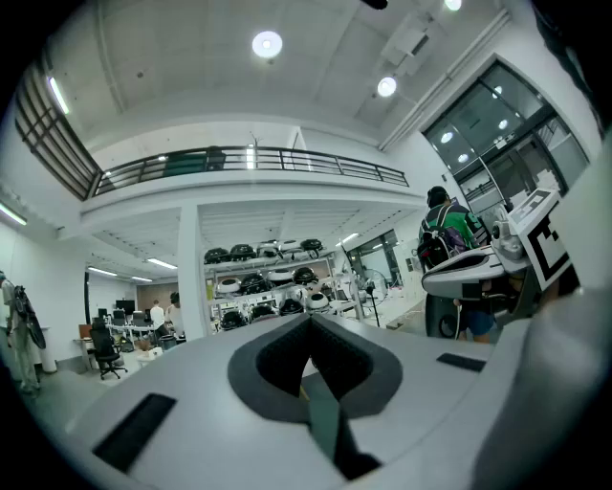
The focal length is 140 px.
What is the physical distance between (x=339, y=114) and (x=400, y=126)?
1908mm

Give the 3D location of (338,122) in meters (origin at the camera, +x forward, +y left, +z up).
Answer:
(3.445, -0.872, 3.459)

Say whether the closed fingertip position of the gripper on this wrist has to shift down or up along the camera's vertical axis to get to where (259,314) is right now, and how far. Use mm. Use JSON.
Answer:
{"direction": "down", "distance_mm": 835}

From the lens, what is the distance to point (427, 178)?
3260 millimetres

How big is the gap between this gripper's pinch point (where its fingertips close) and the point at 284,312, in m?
1.86

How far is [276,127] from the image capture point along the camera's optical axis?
305.2cm

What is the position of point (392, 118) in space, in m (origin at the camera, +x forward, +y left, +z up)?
(3.546, -2.843, 4.180)

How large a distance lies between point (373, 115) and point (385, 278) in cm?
601.9

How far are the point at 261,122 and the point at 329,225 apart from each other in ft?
10.57

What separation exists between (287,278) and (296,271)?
0.932ft

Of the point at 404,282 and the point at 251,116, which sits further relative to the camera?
the point at 404,282

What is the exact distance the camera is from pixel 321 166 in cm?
274.2

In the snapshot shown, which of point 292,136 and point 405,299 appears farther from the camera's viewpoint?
point 405,299

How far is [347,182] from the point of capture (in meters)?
2.39

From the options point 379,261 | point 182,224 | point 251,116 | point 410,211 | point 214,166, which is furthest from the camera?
point 379,261

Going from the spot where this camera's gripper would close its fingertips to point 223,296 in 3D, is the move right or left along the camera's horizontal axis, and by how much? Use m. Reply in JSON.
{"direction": "left", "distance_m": 0.978}

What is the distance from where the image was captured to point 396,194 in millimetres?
3019

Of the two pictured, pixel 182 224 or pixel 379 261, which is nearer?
pixel 182 224

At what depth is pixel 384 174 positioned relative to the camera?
353.0 cm

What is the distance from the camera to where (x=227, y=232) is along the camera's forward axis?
9.801ft

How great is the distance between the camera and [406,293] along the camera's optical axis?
3955mm

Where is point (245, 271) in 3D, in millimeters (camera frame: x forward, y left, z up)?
(2147, 983, -456)

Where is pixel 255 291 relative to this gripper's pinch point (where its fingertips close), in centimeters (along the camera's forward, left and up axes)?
(149.7, 62.2, -52.7)

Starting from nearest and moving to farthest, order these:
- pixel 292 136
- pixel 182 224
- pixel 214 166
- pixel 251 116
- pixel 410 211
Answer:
pixel 182 224, pixel 214 166, pixel 251 116, pixel 292 136, pixel 410 211

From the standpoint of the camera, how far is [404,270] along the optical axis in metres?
4.02

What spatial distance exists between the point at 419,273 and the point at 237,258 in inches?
177.49

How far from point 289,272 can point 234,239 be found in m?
2.33
